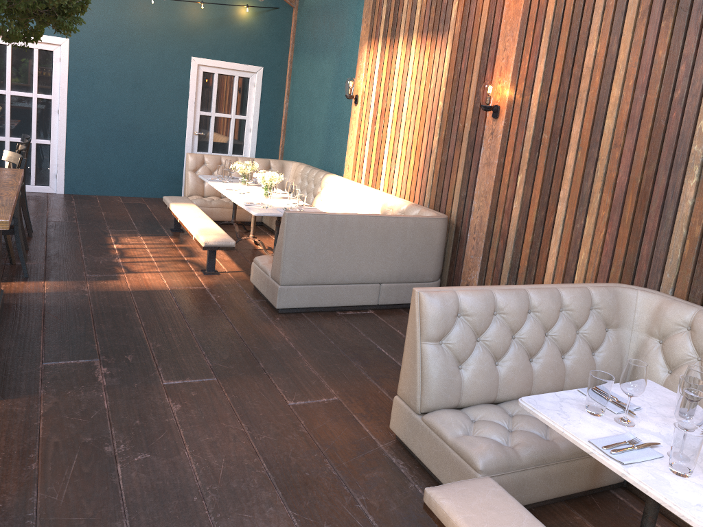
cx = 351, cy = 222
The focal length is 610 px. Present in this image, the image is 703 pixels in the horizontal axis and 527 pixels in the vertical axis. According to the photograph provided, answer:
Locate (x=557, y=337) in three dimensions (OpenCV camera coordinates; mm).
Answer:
(1155, 649, 3412)

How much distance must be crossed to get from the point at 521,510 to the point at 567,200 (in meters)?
2.80

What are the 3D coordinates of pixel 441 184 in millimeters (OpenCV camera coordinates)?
(882, -374, 5935)

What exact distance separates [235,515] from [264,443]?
22.4 inches

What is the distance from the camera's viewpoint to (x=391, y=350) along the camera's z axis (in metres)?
4.52

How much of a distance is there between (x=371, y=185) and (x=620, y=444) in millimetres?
5290

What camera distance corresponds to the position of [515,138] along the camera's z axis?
5.02m

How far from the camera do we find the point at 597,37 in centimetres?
429

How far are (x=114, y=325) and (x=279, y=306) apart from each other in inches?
49.6

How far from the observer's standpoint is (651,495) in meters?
1.89

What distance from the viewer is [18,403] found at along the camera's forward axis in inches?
125

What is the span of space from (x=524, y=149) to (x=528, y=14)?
1104mm

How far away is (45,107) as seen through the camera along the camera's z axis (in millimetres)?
8620

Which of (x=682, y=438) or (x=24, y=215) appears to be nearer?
(x=682, y=438)

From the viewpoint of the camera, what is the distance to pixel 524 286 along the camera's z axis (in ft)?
11.2

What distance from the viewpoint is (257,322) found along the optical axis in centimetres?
475

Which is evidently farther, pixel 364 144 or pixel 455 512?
pixel 364 144

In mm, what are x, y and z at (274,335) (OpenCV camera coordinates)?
(-577, 842, 4539)

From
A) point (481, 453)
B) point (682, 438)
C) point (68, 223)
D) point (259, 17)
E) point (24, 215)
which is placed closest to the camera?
point (682, 438)

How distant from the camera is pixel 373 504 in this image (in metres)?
2.72

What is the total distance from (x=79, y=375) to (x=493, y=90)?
12.3 ft

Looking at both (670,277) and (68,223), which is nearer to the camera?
(670,277)

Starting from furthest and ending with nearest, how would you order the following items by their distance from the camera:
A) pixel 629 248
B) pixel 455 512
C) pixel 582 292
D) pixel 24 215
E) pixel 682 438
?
1. pixel 24 215
2. pixel 629 248
3. pixel 582 292
4. pixel 455 512
5. pixel 682 438
